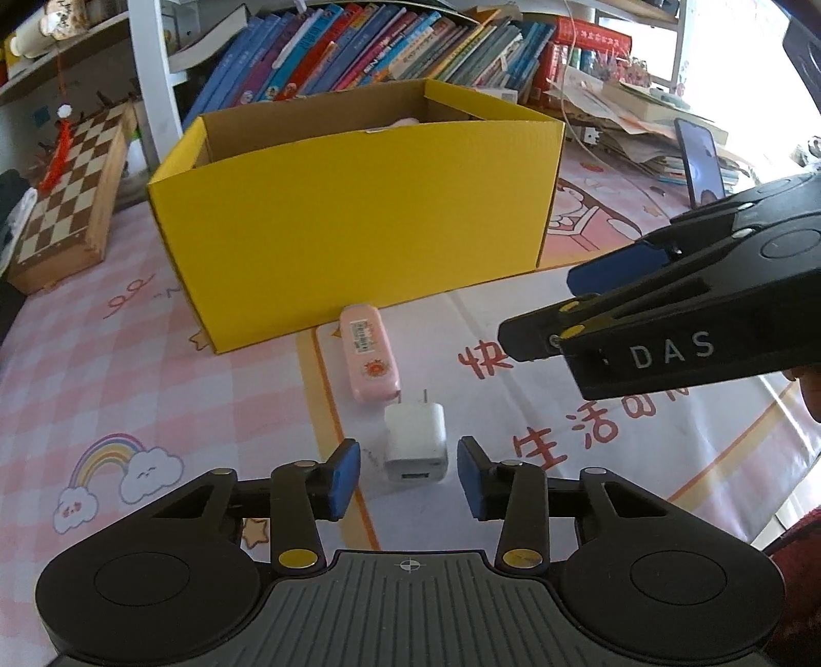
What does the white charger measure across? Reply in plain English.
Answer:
The estimated width of the white charger is 2.5 cm.
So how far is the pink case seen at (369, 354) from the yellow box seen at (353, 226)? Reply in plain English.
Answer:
The vector from the pink case to the yellow box has a length of 7.0 cm.
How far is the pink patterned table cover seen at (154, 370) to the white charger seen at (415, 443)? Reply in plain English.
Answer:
In the real scene, the pink patterned table cover and the white charger are separated by 18.6 cm, point to point.
